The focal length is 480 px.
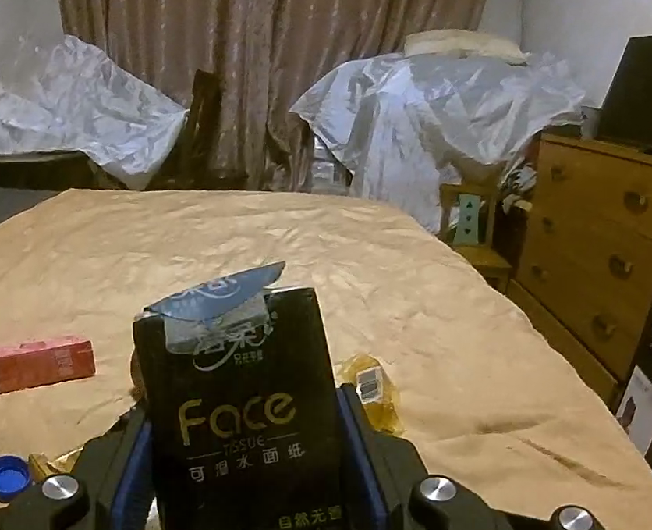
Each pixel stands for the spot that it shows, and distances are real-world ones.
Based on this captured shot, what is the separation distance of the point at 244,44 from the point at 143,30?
0.585m

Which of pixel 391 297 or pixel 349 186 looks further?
pixel 349 186

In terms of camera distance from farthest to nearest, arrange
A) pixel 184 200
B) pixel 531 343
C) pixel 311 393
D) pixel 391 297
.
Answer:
pixel 184 200 → pixel 391 297 → pixel 531 343 → pixel 311 393

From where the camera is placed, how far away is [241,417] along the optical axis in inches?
3.84

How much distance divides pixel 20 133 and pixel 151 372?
204.1 cm

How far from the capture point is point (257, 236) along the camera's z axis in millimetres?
1021

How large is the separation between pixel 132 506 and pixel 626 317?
137.2 cm

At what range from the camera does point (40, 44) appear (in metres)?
1.958

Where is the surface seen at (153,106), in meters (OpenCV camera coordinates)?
(-0.848, -0.805, 2.195)

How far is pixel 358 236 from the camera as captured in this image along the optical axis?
42.47 inches

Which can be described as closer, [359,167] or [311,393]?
[311,393]

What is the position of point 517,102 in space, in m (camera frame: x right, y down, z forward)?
(0.869, -0.708, 1.917)

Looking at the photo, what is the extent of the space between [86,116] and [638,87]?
7.667 feet

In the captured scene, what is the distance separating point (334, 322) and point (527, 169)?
1.530 metres

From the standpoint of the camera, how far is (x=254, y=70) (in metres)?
2.367

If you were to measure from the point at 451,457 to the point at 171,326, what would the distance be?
1.202 ft

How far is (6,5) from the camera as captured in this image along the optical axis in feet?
6.068

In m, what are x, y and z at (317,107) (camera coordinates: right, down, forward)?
(-0.030, -0.782, 2.290)

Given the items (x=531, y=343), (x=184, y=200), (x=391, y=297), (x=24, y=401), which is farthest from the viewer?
(x=184, y=200)

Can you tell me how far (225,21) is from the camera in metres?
2.292

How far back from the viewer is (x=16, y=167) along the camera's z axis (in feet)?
4.744

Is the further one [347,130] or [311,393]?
[347,130]

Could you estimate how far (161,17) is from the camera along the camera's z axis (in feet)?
7.400
